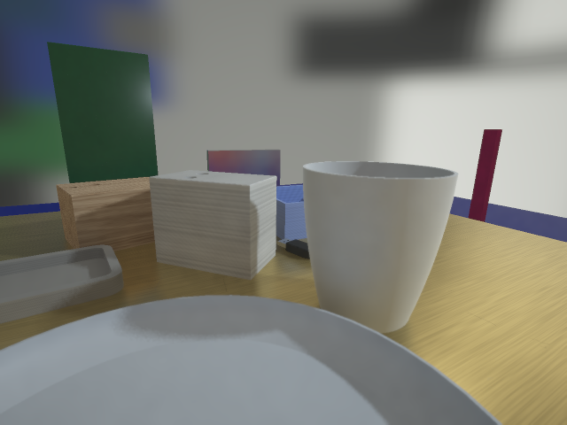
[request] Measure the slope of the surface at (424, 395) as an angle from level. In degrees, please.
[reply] 43
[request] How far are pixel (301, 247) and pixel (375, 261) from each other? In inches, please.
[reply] 5.0
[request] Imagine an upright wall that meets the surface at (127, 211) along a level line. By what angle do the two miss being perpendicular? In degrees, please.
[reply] 90
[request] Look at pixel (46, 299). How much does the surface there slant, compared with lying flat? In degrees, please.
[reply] 90
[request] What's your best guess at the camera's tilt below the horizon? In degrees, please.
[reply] 15
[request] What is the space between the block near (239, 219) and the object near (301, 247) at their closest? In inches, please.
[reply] 0.5
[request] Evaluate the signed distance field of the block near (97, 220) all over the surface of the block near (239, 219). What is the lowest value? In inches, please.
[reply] 1.0
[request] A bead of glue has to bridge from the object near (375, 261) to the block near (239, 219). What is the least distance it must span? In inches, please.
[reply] 1.7
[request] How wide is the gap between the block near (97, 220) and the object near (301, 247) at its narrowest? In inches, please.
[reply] 4.2
